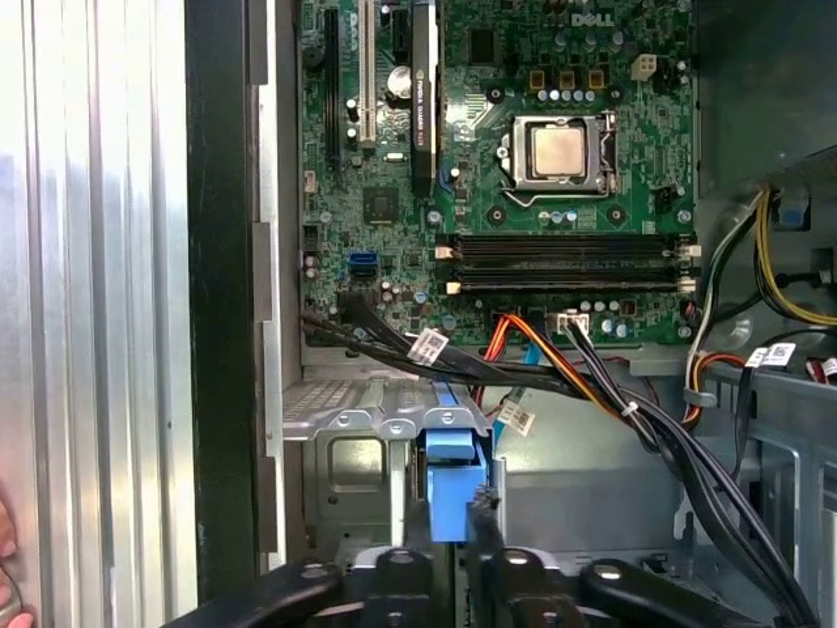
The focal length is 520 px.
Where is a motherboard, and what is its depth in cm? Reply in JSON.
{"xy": [498, 166], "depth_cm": 32.1}
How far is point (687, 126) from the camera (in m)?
0.324
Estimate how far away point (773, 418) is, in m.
0.257
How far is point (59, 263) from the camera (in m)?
0.330
